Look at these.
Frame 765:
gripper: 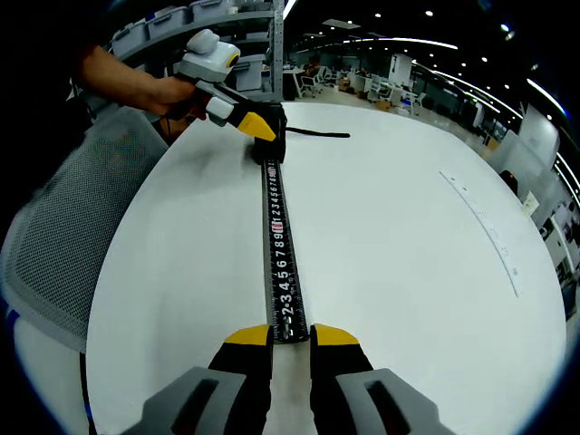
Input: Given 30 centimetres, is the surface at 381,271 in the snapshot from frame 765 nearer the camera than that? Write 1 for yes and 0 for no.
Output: 1
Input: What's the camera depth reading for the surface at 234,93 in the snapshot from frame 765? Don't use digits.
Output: twenty-three centimetres
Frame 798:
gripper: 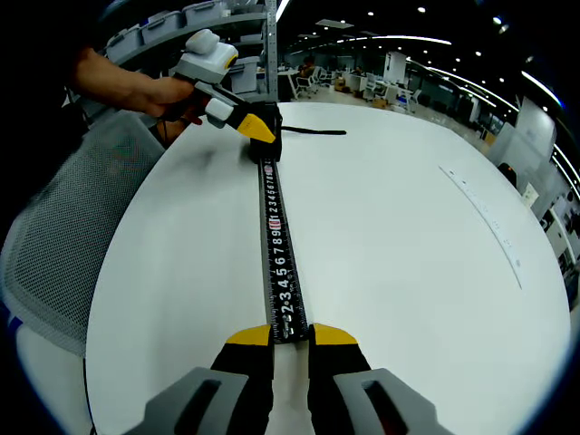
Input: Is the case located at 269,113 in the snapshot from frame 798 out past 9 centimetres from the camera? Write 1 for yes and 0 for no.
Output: 1
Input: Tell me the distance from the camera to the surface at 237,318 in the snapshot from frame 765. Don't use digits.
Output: fourteen centimetres
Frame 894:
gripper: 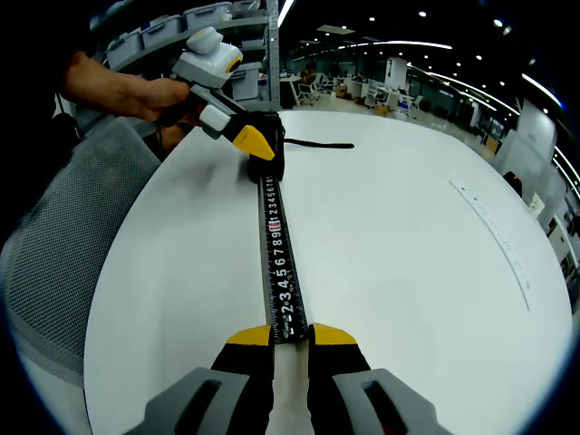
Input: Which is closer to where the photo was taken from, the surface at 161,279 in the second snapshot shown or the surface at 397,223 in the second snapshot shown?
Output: the surface at 161,279 in the second snapshot shown
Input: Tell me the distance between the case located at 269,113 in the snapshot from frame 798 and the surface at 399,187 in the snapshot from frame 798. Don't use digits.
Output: twenty-one centimetres
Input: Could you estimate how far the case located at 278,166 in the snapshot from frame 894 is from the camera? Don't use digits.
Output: twenty-three centimetres
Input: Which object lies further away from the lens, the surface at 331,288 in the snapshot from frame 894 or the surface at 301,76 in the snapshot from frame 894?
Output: the surface at 301,76 in the snapshot from frame 894
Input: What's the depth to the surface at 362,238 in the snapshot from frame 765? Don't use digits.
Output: nineteen centimetres
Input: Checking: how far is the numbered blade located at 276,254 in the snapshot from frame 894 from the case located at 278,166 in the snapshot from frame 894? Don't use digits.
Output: thirteen centimetres
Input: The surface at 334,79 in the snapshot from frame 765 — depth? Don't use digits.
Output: three hundred eighty-five centimetres
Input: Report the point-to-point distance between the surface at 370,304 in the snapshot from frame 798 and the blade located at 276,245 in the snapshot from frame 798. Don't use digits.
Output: ten centimetres
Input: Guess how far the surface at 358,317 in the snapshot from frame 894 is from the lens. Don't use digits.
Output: thirteen centimetres
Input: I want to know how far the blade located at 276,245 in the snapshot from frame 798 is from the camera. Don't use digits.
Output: sixteen centimetres
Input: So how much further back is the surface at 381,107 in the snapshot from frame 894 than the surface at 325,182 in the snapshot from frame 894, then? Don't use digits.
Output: three hundred centimetres
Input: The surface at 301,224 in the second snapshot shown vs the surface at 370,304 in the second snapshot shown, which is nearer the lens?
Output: the surface at 370,304 in the second snapshot shown
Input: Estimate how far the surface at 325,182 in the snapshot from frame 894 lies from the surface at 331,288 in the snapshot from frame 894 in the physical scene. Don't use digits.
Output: fifteen centimetres
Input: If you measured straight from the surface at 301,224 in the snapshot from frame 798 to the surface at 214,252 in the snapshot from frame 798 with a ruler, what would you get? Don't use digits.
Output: nine centimetres
